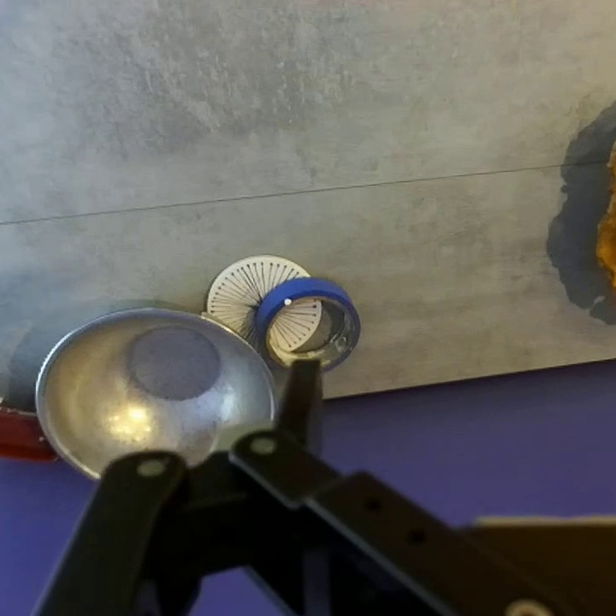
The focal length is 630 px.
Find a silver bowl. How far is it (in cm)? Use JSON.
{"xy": [152, 379], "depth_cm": 59.9}
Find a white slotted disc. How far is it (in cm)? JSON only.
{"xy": [251, 276], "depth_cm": 56.7}
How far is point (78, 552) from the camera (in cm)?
8.8
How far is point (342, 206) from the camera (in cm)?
55.1
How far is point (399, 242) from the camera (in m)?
0.577
